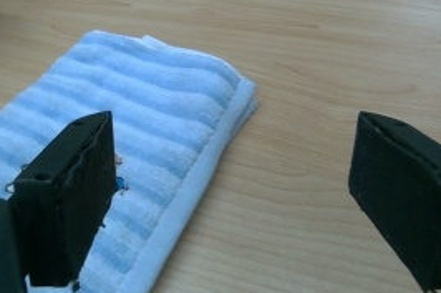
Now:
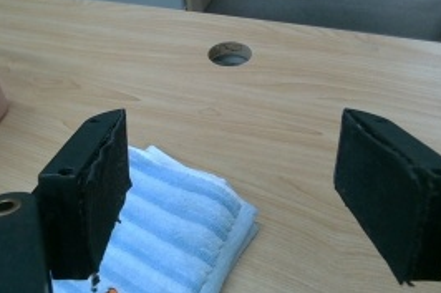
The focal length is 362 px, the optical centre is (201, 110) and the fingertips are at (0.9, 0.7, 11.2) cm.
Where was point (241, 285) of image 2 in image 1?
[242, 152]
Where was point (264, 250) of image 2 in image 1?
[264, 123]
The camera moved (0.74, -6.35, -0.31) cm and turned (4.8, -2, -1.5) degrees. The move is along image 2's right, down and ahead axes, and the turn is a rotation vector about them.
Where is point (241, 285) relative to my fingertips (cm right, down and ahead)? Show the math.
In image 1: (242, 152)
Lens distortion: small
Corrected for the turn = (242, 152) rotated by (-4.8, 2, 1.5) degrees = (254, 185)
Shift in y = 185 - 285 = -100 px
Pixels from centre = 185 - 110 = 75 px
Depth = (focal length · move down - pixels from centre · move ahead) / shift = (362 · (-6.35) - 75 · (-0.31)) / (-100) = (-2298.7 - (-23.25)) / (-100) = -2275.45 / (-100) = 22.8 cm
Right of the camera = (x - centre x) · depth / focal length = (241 - 201) · 22.8 / 362 = 2.5 cm
Down from the camera = (y - centre y) · depth / focal length = (285 - 110) · 22.8 / 362 = 11.0 cm
Offset = (right, down, depth) - fingertips = (2.5, 11.0, 22.8) - (0.9, 0.7, 11.2) = (1.6, 10.3, 11.6) cm
Would the fingertips close on that exact spot? no
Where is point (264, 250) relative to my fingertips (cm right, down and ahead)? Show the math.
In image 1: (264, 123)
Lens distortion: small
Corrected for the turn = (264, 123) rotated by (-4.8, 2, 1.5) degrees = (277, 156)
Shift in y = 156 - 250 = -94 px
Pixels from centre = 156 - 110 = 46 px
Depth = (focal length · move down - pixels from centre · move ahead) / shift = (362 · (-6.35) - 46 · (-0.31)) / (-94) = (-2298.7 - (-14.26)) / (-94) = -2284.44 / (-94) = 24.3 cm
Right of the camera = (x - centre x) · depth / focal length = (264 - 201) · 24.3 / 362 = 4.2 cm
Down from the camera = (y - centre y) · depth / focal length = (250 - 110) · 24.3 / 362 = 9.4 cm
Offset = (right, down, depth) - fingertips = (4.2, 9.4, 24.3) - (0.9, 0.7, 11.2) = (3.3, 8.7, 13.1) cm
Would the fingertips close on that exact spot? no
